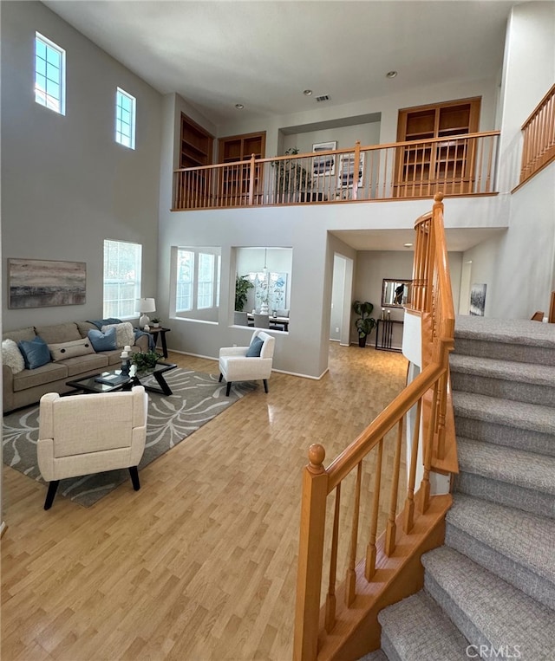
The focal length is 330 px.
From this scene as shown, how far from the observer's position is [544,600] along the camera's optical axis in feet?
4.20

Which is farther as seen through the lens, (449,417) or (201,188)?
(201,188)

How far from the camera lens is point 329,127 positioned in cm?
795

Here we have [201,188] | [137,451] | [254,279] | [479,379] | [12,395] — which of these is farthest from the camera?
[254,279]

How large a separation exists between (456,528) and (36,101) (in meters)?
6.91

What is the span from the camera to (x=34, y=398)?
415 centimetres

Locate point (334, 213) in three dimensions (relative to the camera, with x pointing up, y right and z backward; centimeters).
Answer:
(196, 95, -547)

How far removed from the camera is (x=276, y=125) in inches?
316

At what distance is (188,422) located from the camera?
3.92m

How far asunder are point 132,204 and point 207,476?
18.7ft

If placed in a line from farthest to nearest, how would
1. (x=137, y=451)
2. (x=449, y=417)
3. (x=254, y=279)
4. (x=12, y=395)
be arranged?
(x=254, y=279), (x=12, y=395), (x=137, y=451), (x=449, y=417)

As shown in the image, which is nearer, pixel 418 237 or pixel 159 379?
pixel 418 237

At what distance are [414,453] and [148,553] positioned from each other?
5.77 feet

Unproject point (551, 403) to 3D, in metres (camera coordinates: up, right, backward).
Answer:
(-0.43, 1.62, -1.94)

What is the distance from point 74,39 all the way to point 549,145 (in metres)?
6.83

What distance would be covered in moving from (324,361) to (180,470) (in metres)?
3.81

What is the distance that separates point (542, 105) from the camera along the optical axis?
352 centimetres

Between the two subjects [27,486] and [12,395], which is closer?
[27,486]

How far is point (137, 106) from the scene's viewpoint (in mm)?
6473

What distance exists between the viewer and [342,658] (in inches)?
54.2

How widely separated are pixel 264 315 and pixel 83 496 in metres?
5.01

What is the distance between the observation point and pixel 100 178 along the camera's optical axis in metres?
5.81

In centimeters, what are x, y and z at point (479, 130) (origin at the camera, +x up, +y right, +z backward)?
(396, 398, -646)
